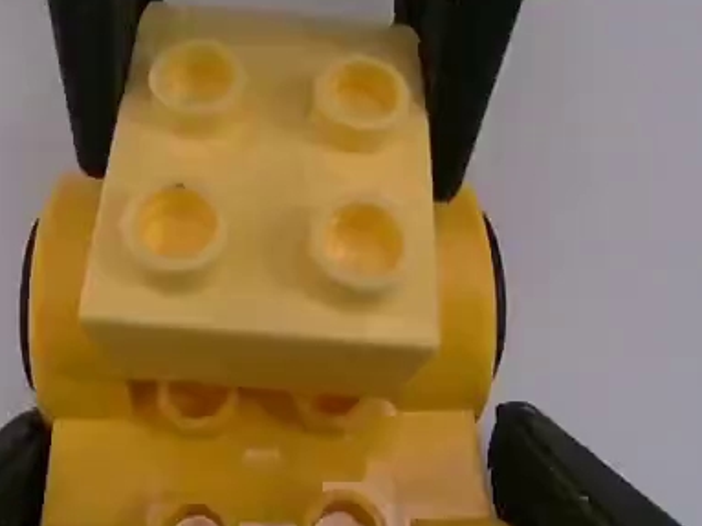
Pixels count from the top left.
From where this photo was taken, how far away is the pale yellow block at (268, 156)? 2.9 in
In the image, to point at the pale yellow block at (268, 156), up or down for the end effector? Up
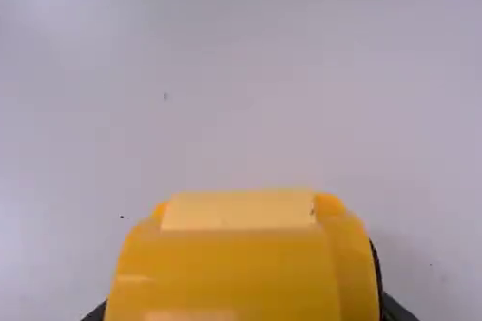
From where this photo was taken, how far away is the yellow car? 2.5 in
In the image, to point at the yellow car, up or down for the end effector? Up
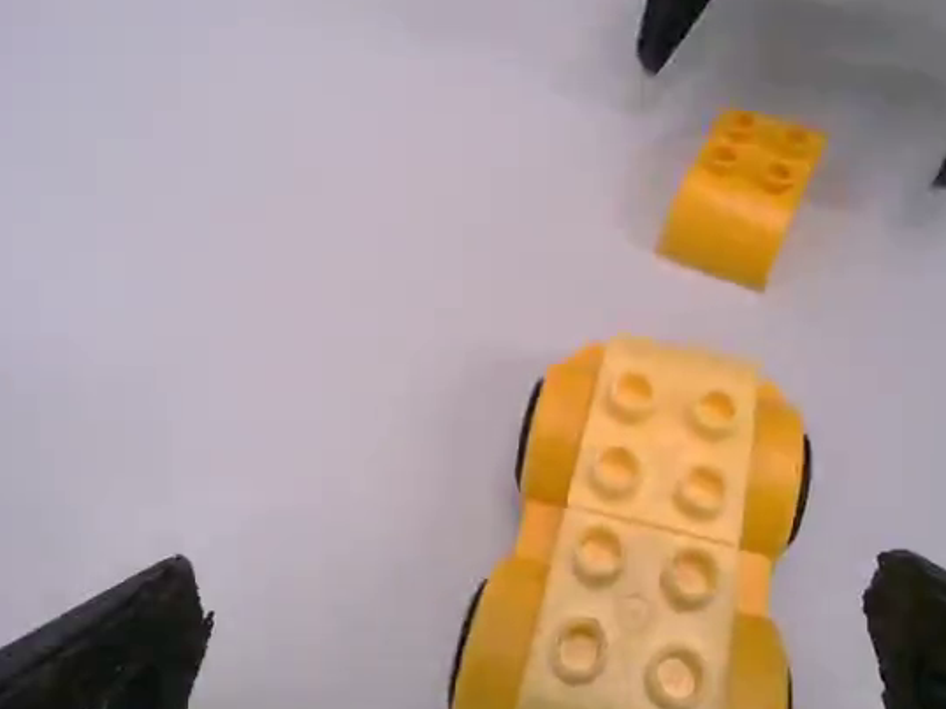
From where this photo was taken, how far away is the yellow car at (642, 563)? 4.7 in
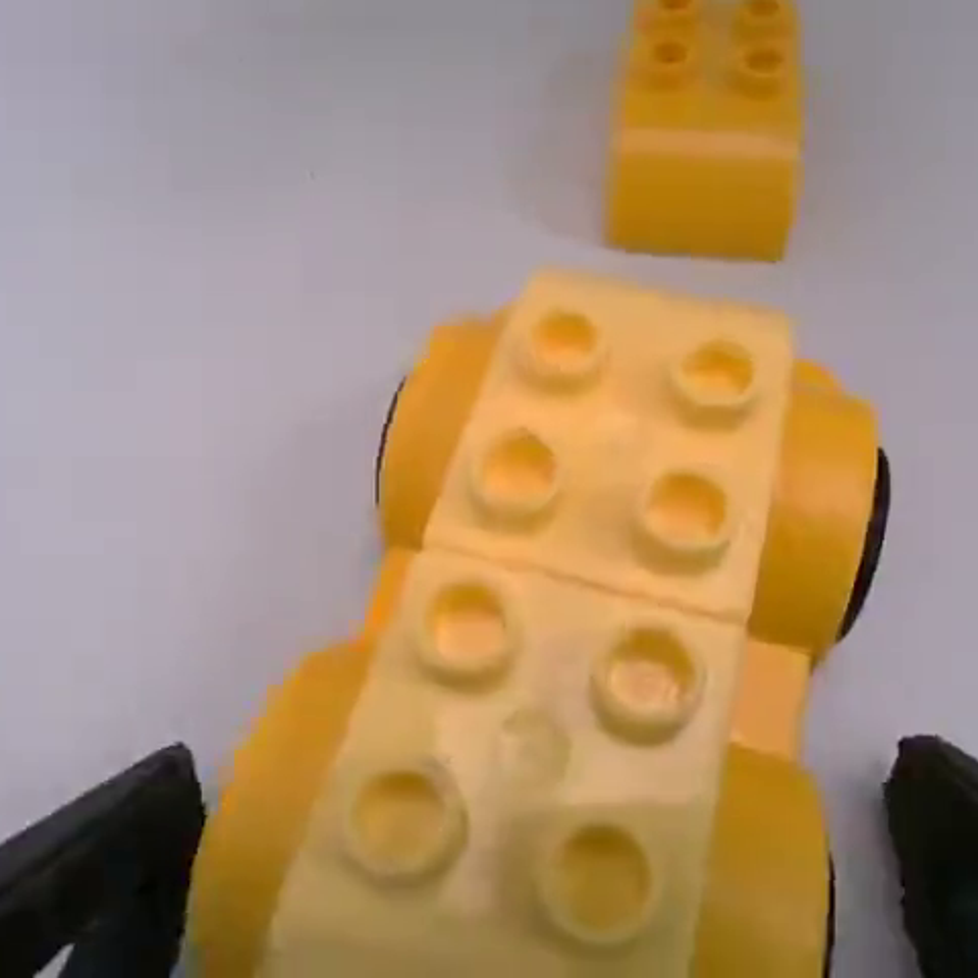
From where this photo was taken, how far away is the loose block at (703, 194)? 5.4 in
